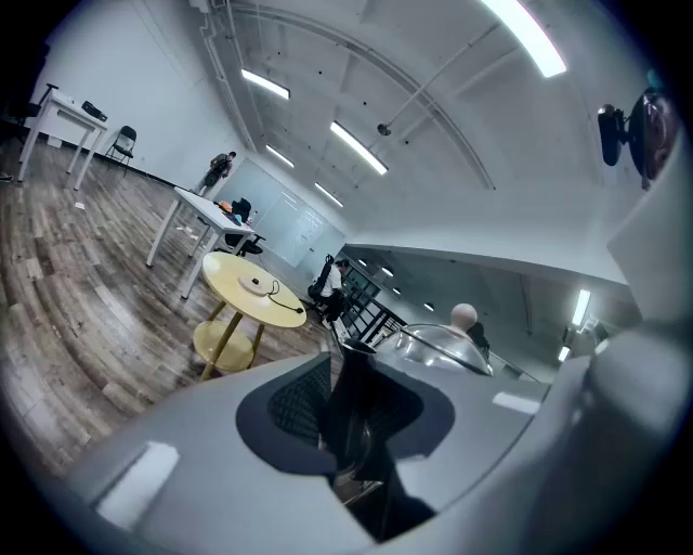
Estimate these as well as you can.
| the spot at pixel (275, 208) camera range (feet) | 18.2 |
| the spot at pixel (329, 242) camera range (feet) | 20.9 |
| the spot at pixel (405, 191) camera range (feet) | 12.0 |
| the spot at pixel (305, 348) camera range (feet) | 6.4 |
| the spot at pixel (293, 221) camera range (feet) | 19.2 |
| the spot at pixel (475, 172) camera range (feet) | 5.9 |
| real distance the spot at pixel (329, 242) to the spot at pixel (305, 348) (feet) | 16.4 |
| direct distance the spot at pixel (405, 191)–the spot at pixel (275, 208) (feet) | 14.8 |
